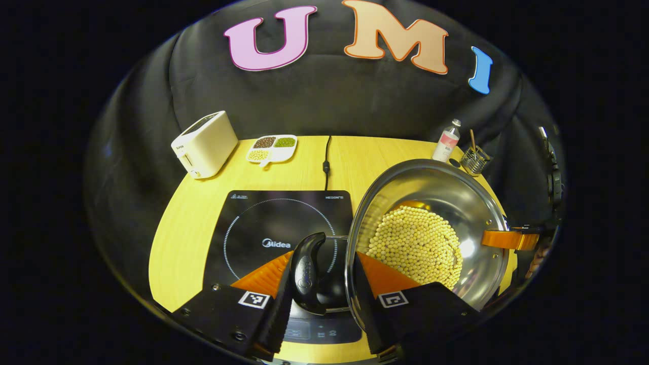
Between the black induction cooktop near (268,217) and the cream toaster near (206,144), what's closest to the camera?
Of the black induction cooktop near (268,217) and the cream toaster near (206,144), the shallower in depth is the black induction cooktop.

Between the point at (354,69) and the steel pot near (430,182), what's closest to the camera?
Of the point at (354,69) and the steel pot near (430,182), the shallower in depth is the steel pot near (430,182).

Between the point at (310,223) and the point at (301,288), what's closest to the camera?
Of the point at (310,223) and the point at (301,288), the shallower in depth is the point at (301,288).

